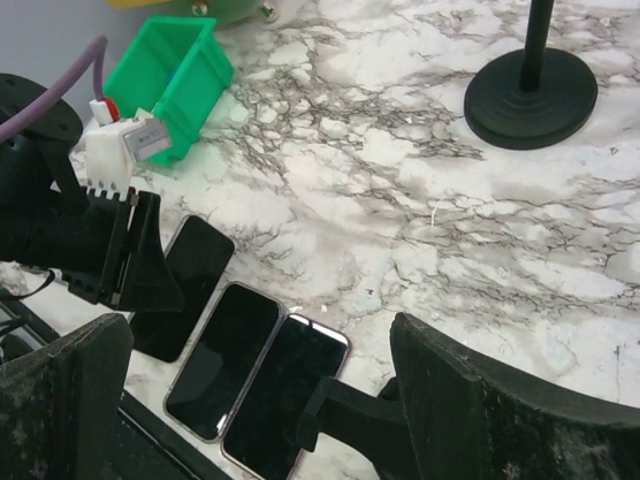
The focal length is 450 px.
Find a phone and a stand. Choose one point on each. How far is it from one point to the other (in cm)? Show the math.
Phone: pixel (306, 352), depth ≈ 41.5 cm
Stand: pixel (531, 97), depth ≈ 41.6 cm
Gap in the image plane ≈ 31.6 cm
Depth gap = 41.6 - 41.5 = 0.1 cm
Straight-line distance = √(gap in the image plane² + depth gap²) = √(31.6² + 0.1²) = 31.6 cm
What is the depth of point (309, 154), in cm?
51.0
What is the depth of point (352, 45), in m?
0.549
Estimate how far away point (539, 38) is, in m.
0.369
